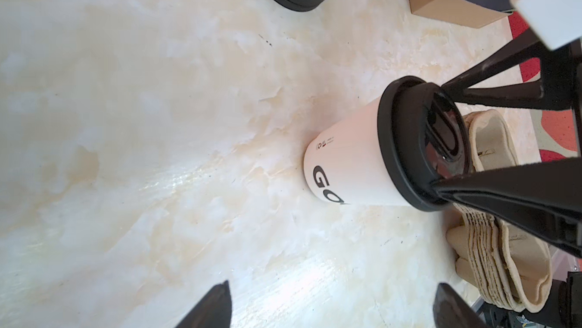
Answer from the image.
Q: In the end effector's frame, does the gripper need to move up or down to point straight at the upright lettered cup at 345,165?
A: down
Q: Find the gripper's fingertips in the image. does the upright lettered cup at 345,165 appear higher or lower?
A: higher
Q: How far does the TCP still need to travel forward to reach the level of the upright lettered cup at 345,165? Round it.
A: 12 cm
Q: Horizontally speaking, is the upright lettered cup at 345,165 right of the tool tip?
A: yes
